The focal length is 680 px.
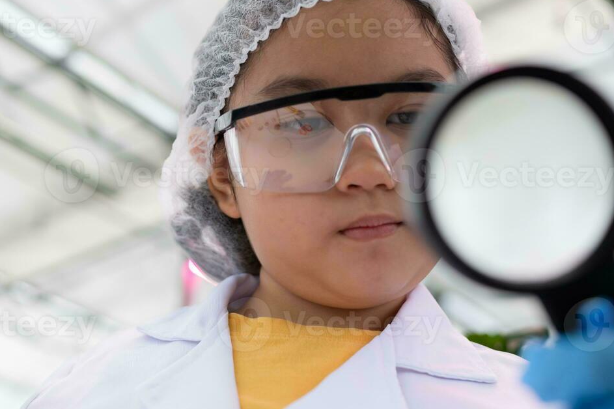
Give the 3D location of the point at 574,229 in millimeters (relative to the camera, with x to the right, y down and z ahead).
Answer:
(226, 21, 580)

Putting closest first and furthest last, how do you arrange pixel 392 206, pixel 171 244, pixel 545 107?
1. pixel 545 107
2. pixel 392 206
3. pixel 171 244

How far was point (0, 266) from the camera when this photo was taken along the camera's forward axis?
34.9 feet

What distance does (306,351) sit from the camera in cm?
111

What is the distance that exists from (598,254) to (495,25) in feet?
18.5

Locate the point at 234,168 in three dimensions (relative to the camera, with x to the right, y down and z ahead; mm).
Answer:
(-132, -66, 1226)

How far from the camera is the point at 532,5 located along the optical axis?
5596 millimetres

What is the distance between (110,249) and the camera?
10.1 meters

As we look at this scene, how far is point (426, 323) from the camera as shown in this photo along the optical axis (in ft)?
3.64

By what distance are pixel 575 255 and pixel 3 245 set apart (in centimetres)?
1058

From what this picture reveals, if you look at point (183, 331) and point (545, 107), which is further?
point (183, 331)

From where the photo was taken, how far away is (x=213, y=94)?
4.55ft

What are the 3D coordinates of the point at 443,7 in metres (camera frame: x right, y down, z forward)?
(0.26, -0.38, 1.31)

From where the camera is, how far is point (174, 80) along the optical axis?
6.37 metres

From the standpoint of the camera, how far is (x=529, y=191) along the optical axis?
62 cm

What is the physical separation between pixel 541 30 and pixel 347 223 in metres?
5.42

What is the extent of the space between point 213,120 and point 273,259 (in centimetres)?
37

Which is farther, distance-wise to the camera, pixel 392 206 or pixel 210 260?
pixel 210 260

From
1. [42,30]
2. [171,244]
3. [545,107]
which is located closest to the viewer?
[545,107]

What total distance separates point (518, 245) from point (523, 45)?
590 centimetres

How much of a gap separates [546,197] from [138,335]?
873mm

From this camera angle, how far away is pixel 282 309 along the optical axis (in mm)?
1217
